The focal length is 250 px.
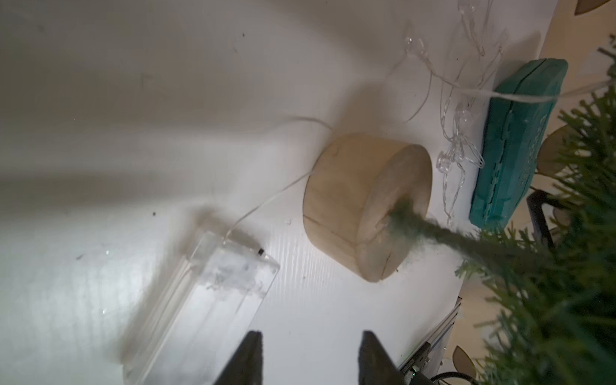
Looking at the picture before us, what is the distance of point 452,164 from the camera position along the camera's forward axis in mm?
348

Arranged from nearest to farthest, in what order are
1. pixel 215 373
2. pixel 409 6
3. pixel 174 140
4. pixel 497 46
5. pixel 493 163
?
1. pixel 174 140
2. pixel 215 373
3. pixel 409 6
4. pixel 497 46
5. pixel 493 163

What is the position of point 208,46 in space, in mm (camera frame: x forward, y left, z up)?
(115, 44, 61)

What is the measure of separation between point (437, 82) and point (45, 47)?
284 mm

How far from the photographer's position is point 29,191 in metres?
0.090

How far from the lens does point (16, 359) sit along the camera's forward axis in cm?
9.8

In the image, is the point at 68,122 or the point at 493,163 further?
the point at 493,163

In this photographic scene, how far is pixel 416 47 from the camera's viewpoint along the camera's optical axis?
0.219 metres

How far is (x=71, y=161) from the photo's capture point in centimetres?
9.5

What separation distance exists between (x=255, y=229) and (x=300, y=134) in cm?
6.3

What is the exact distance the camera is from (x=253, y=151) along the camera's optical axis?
0.142 m

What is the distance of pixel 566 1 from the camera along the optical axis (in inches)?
20.21

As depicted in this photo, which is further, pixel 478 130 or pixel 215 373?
pixel 478 130

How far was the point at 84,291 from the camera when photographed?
0.352ft

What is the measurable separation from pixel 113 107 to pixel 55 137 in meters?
0.021

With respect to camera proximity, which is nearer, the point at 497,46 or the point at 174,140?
the point at 174,140

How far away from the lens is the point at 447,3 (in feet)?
0.764

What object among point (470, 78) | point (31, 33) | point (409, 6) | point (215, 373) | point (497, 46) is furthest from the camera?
point (497, 46)

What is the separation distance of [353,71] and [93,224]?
167 millimetres

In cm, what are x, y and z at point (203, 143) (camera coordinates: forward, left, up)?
(12.4, 5.0, 2.2)

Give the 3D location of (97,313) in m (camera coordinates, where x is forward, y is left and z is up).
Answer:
(0.113, 0.095, -0.051)

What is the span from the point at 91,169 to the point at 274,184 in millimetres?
87

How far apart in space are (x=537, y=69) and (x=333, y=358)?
0.492 m
